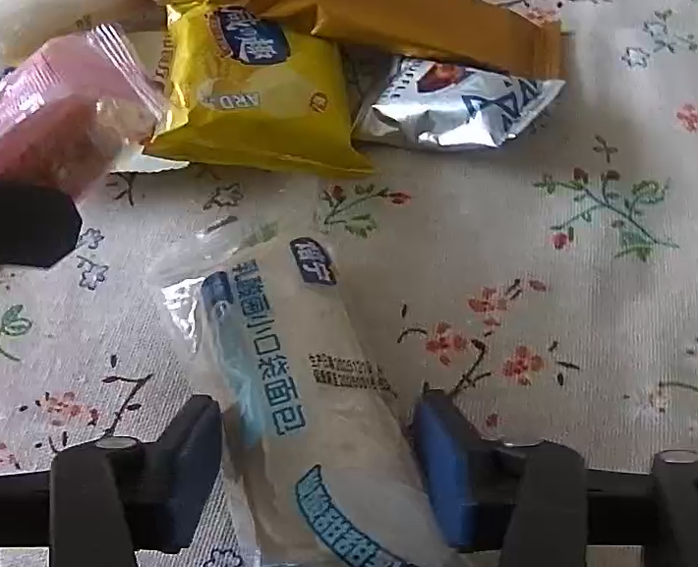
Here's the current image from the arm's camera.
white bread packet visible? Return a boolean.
True
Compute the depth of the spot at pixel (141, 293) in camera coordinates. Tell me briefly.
Roughly 20.0 cm from the viewpoint.
